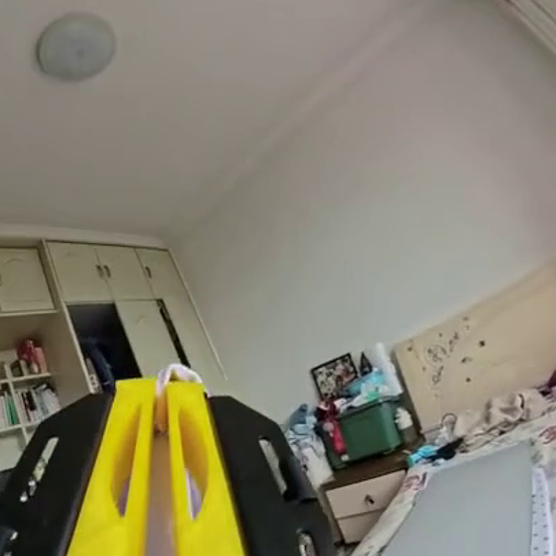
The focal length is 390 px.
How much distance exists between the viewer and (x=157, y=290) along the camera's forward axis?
11.149ft

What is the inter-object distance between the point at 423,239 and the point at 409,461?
141.6 centimetres

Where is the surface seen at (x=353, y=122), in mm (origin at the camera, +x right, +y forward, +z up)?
(603, 2955, 1171)

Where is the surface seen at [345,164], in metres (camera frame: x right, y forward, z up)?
(0.520, 2.971, 0.852)

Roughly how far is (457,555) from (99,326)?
286.5cm

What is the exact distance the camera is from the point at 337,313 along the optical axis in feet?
9.576

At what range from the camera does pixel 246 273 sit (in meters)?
3.397

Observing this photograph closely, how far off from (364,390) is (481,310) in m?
0.888

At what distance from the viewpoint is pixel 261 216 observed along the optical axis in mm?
3354

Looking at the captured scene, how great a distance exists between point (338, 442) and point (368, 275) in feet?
3.807

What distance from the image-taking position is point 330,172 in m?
3.039

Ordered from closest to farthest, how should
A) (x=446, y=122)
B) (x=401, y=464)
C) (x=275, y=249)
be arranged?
(x=401, y=464), (x=446, y=122), (x=275, y=249)

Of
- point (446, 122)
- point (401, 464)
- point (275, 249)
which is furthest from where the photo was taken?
point (275, 249)

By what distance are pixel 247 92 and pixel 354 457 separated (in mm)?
2541

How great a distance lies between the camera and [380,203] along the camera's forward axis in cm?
280.8

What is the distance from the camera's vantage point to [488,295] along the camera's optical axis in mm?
2338

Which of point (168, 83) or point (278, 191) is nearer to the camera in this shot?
point (168, 83)

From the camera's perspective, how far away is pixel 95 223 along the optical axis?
3122 mm

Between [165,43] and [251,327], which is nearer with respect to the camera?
[165,43]

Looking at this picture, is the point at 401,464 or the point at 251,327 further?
the point at 251,327

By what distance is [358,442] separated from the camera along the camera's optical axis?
2343mm

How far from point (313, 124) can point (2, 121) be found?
222.5 centimetres

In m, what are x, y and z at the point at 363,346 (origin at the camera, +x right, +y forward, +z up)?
(0.616, 2.784, -0.457)
